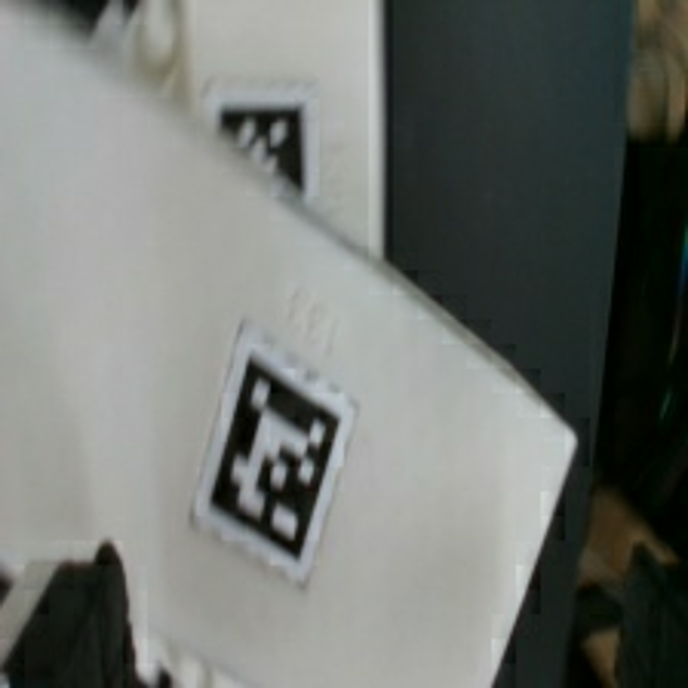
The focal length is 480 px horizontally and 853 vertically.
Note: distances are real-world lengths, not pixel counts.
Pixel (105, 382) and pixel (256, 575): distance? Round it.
0.04 m
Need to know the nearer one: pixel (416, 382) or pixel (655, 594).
Pixel (655, 594)
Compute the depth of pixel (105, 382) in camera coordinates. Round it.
0.09 m
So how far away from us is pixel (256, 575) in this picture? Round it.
0.10 m
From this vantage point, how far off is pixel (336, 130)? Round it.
0.12 m
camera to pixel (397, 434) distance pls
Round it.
0.10 m
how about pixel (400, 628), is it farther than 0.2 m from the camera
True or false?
False
